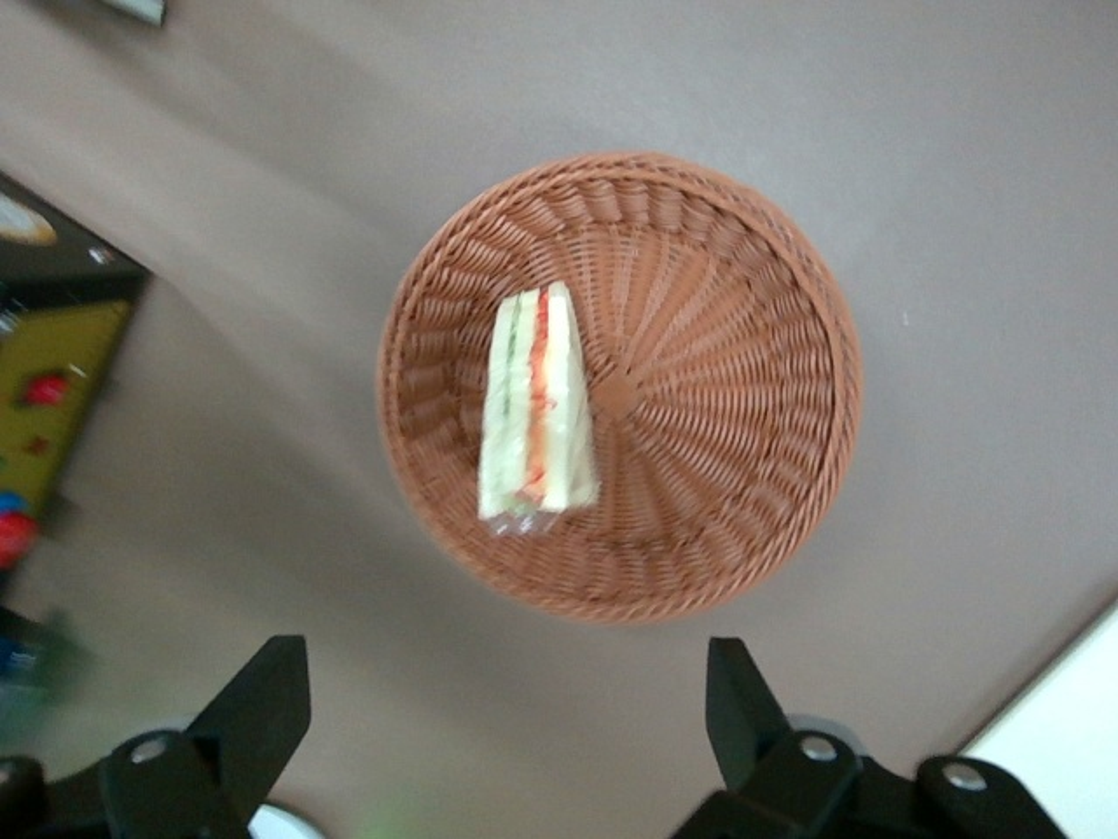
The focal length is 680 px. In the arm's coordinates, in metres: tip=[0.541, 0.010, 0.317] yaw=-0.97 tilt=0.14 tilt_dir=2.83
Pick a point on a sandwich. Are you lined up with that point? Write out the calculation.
Sandwich: pixel (537, 406)
Where the gripper would land: (584, 416)
Gap right in the image: about -0.025 m
Gap up in the image: about 0.010 m
Image right, in the arm's axes = (cos(yaw), sin(yaw)) = (cos(-0.97), sin(-0.97)) = (0.565, -0.825)
Image up, in the arm's axes = (-sin(yaw), cos(yaw)) = (0.825, 0.565)
Move = gap right * image right + gap up * image up = -0.025 * (0.565, -0.825) + 0.010 * (0.825, 0.565) = (-0.006, 0.026) m
Target = tip + move = (0.541, 0.010) + (-0.006, 0.026) = (0.535, 0.036) m
Distance to move = sqrt((-0.006)^2 + 0.026^2) = 0.027 m
Lined up (within 0.02 m)? 0.027 >= 0.02, so no
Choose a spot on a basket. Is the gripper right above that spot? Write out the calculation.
Basket: pixel (736, 367)
Where the gripper would land: (584, 416)
Gap right in the image: about 0.093 m
Gap up in the image: about 0.020 m
Image right, in the arm's axes = (cos(yaw), sin(yaw)) = (cos(-0.97), sin(-0.97)) = (0.565, -0.825)
Image up, in the arm's axes = (-sin(yaw), cos(yaw)) = (0.825, 0.565)
Move = gap right * image right + gap up * image up = 0.093 * (0.565, -0.825) + 0.020 * (0.825, 0.565) = (0.069, -0.065) m
Target = tip + move = (0.541, 0.010) + (0.069, -0.065) = (0.610, -0.055) m
Distance to move = sqrt(0.069^2 + (-0.065)^2) = 0.095 m
Lined up (within 0.02 m)? 0.095 >= 0.02, so no
